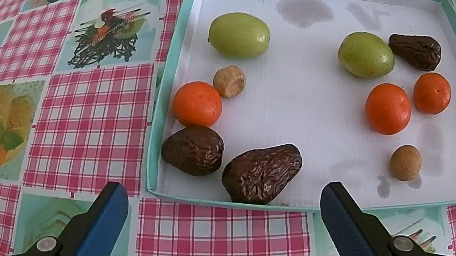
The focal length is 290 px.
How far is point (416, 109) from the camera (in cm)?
21.3
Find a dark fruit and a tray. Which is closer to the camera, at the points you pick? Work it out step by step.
Dark fruit: pixel (256, 175), depth: about 17.3 cm
Tray: pixel (300, 98), depth: about 22.8 cm
Depths: 17.3 < 22.8
Answer: dark fruit
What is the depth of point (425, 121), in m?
0.21
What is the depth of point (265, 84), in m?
0.24
